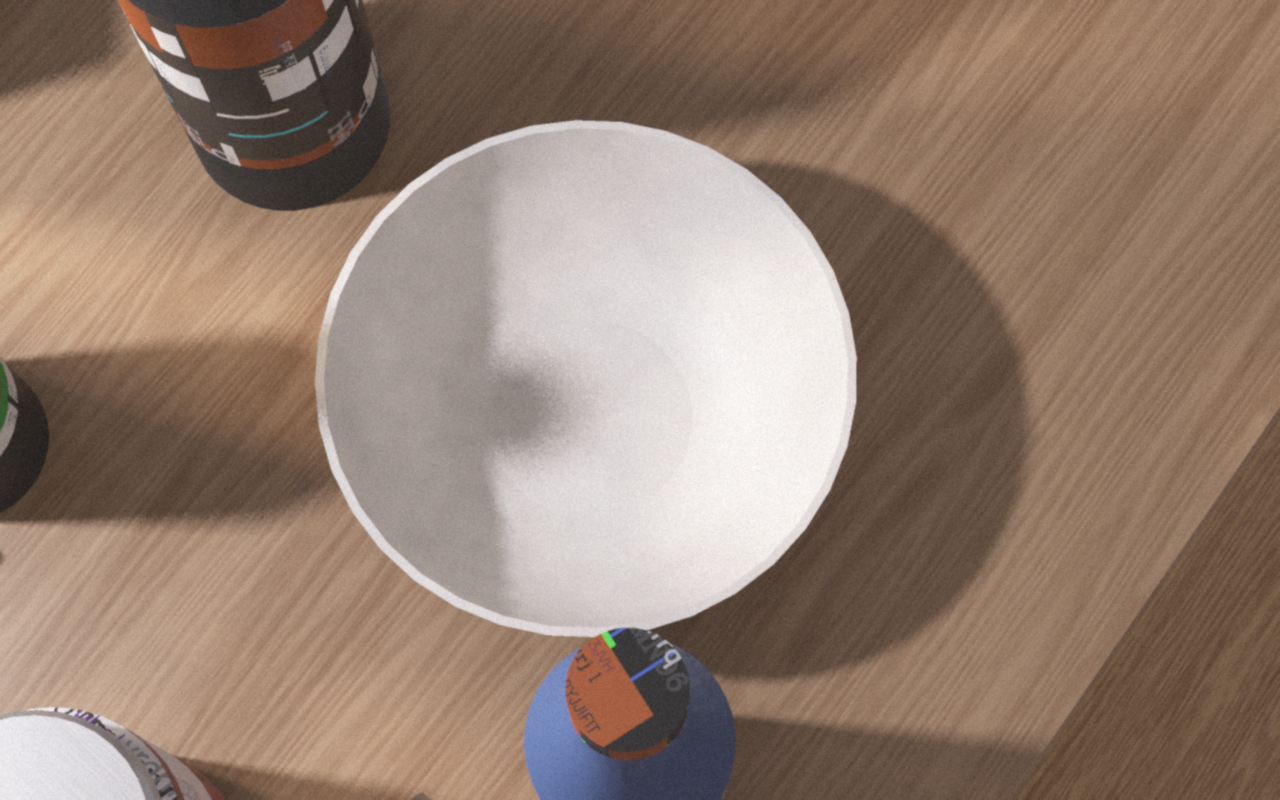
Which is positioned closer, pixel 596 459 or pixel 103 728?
pixel 103 728

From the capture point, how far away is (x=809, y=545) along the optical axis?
74.5 centimetres

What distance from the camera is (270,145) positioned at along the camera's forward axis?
72.4 centimetres

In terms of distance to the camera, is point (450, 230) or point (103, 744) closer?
point (103, 744)

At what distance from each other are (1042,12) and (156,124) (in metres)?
0.344

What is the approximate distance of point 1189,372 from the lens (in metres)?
0.763

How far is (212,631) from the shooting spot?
0.736 metres

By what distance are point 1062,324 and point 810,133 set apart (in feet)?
0.392

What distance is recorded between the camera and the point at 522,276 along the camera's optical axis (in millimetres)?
761

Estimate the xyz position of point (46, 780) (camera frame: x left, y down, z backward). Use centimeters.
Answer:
(17.1, 11.0, -59.8)

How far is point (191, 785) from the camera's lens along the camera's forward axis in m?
0.654

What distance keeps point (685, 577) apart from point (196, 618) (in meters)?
0.176

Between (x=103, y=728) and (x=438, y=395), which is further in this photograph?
(x=438, y=395)

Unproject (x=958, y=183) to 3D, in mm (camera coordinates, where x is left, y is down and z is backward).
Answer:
(-120, -82, -785)

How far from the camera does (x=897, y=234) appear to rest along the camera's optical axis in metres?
0.779

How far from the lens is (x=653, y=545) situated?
73.4 cm

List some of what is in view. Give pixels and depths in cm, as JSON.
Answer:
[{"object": "bottle", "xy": [630, 724], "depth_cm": 49.6}]

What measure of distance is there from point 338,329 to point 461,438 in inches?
2.66
